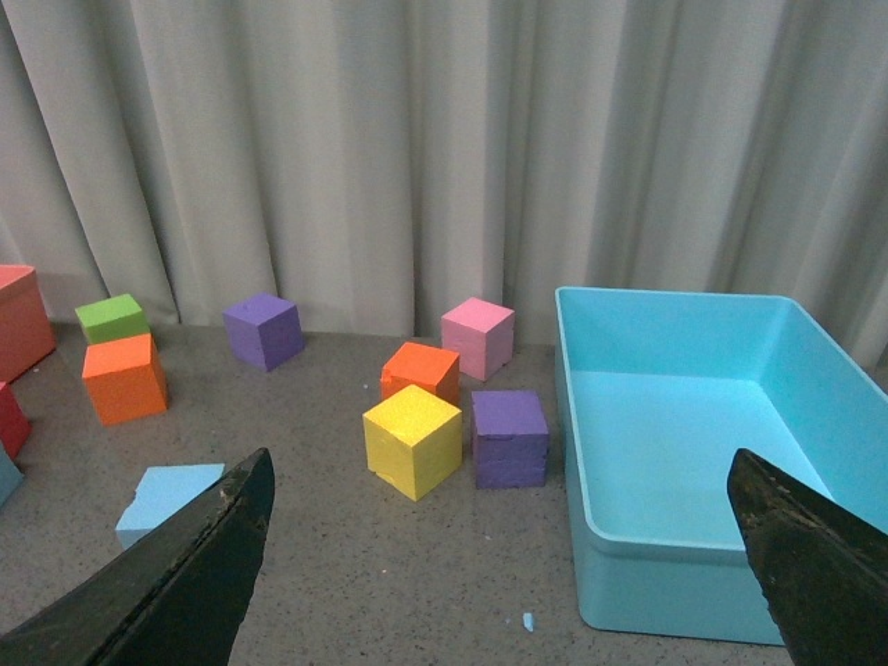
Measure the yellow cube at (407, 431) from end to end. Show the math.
Actual size ~ 8.4 cm
Opposite edges: (384, 401), (445, 478)
Apparent size = sqrt((445 - 384)**2 + (478 - 401)**2) = 98 px
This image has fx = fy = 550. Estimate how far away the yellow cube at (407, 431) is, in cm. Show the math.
Depth = focal length * actual size / apparent size = 550 * 8.4 / 98 = 47.1 cm
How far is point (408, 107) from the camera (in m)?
0.58
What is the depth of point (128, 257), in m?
0.66
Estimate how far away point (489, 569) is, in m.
0.40
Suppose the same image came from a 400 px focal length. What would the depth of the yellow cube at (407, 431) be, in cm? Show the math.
Depth = focal length * actual size / apparent size = 400 * 8.4 / 98 = 34.3 cm
